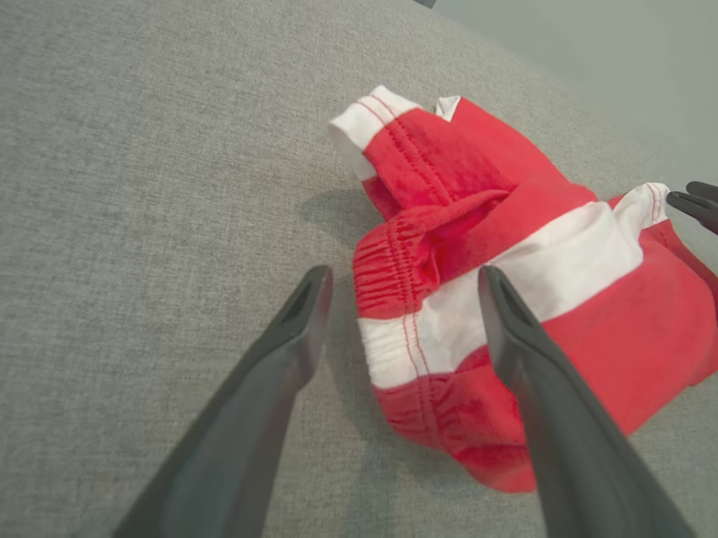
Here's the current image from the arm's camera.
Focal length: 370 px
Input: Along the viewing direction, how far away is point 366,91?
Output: around 20.7 cm
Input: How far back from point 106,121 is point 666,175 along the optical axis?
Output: around 20.3 cm
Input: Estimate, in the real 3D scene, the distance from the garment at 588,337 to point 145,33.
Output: around 22.5 cm
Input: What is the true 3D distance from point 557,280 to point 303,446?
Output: around 10.0 cm
